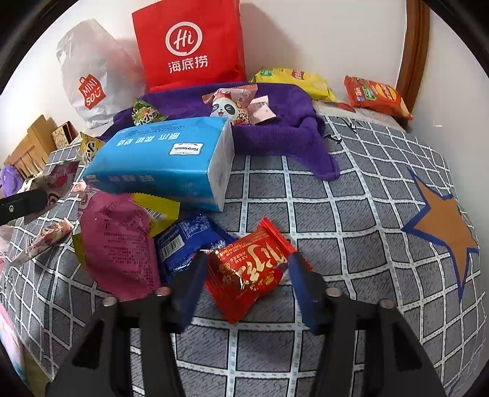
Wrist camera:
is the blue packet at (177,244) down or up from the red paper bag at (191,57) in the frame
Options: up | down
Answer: down
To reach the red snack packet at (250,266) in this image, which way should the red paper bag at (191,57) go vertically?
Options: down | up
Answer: down
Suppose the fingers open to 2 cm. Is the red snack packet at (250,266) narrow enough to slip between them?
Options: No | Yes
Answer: No
